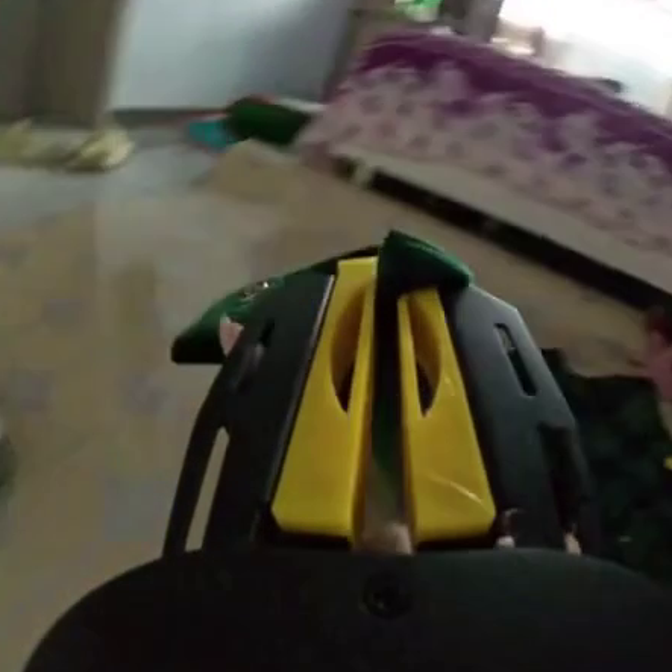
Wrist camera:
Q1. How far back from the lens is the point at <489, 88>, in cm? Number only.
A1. 105.1

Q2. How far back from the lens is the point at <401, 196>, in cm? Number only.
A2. 137.0

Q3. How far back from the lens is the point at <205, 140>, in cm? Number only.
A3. 192.8

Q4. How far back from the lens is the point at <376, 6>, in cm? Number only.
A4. 269.5

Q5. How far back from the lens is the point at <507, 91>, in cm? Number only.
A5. 103.0

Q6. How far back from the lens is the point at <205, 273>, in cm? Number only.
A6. 96.8

